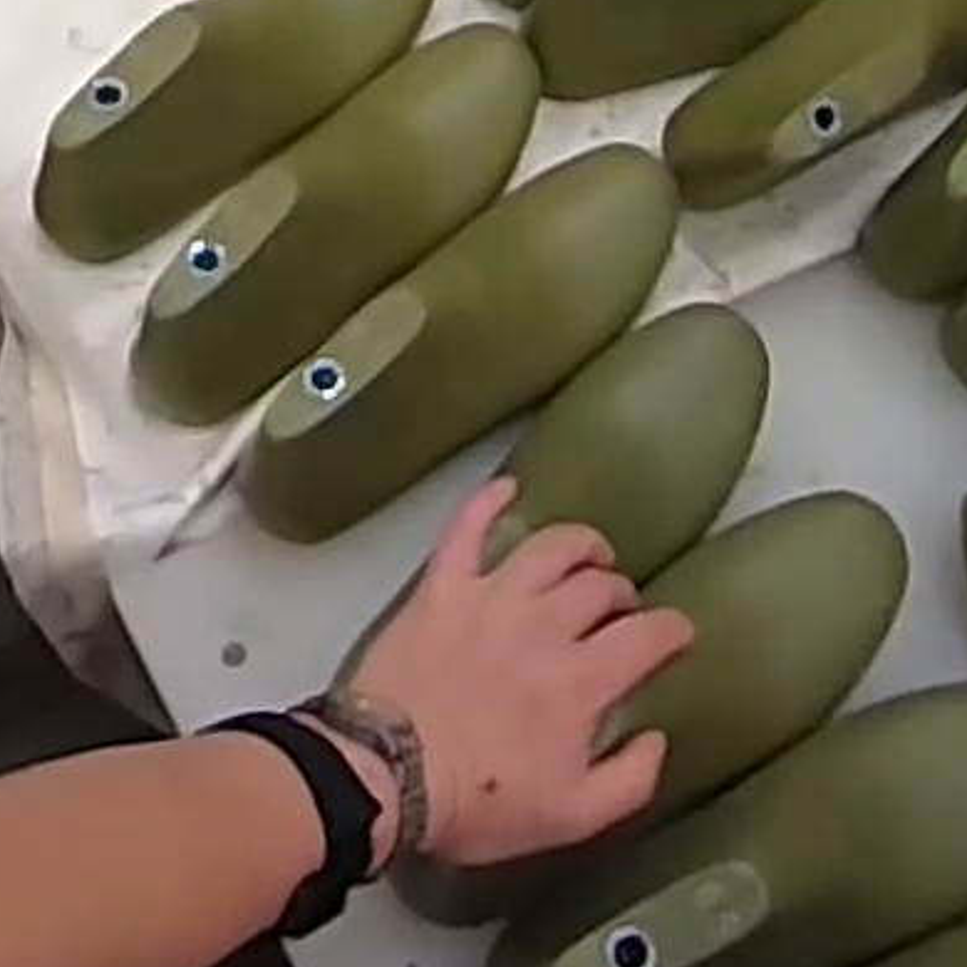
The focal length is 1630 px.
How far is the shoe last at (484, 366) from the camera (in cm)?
68.9
